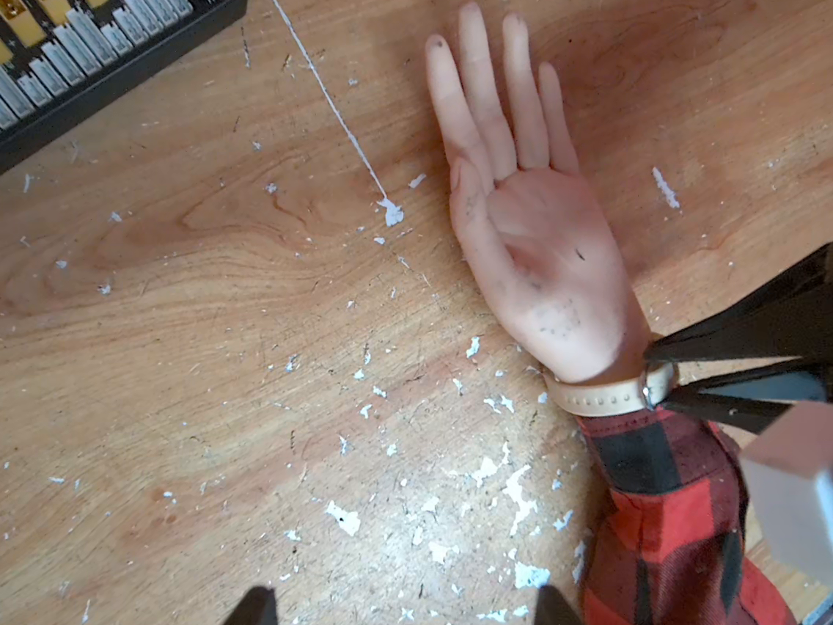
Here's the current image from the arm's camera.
### To centre the plaid sleeve at pixel (688, 618), which direction would be productive to pan, left or right?
right

### If a printed copy of the photo were rotated by 180 degrees once, where would the plaid sleeve at pixel (688, 618) be, left or right?
left

